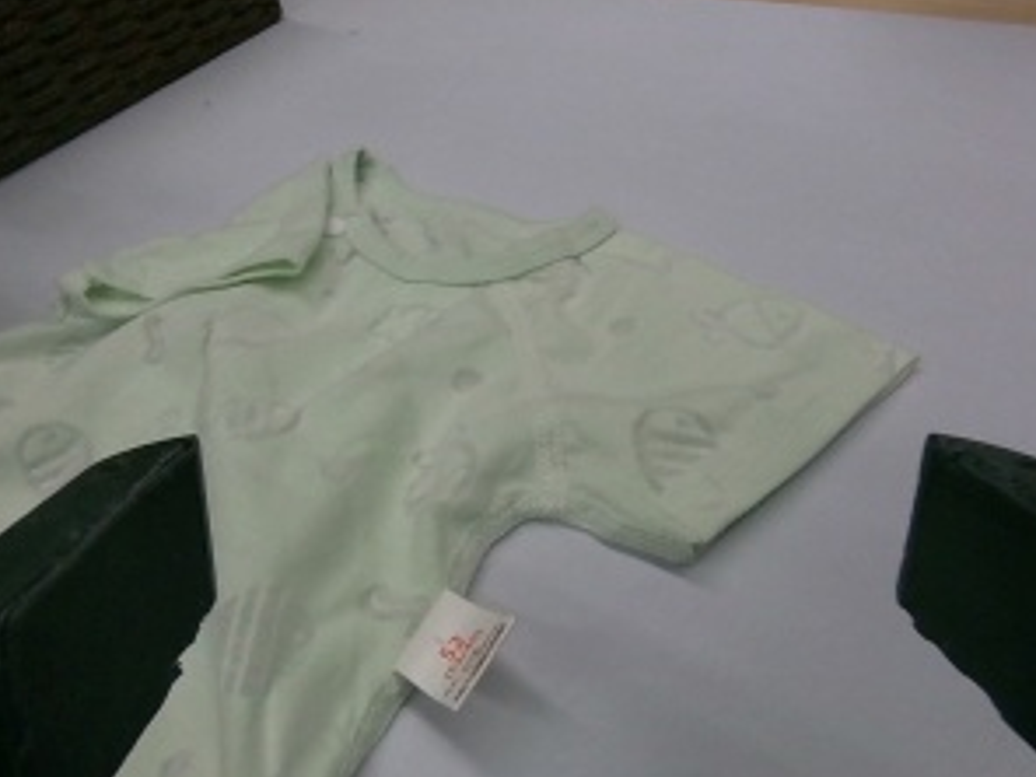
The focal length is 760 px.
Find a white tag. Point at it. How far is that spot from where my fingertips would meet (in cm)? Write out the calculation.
Where the fingertips would meet: pixel (548, 457), depth ≈ 11.2 cm
White tag: pixel (449, 645), depth ≈ 15.8 cm
Forward = object depth − fingertip depth = 15.8 − 11.2 = 4.6 cm
Right of the fingertips ≈ -1.7 cm
Down from the fingertips ≈ 4.2 cm
Distance = √(forward² + right² + down²) = √(4.6² + (-1.7)² + 4.2²) = 6.5 cm
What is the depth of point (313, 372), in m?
0.218
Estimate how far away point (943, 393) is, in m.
0.189
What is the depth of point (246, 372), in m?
0.210
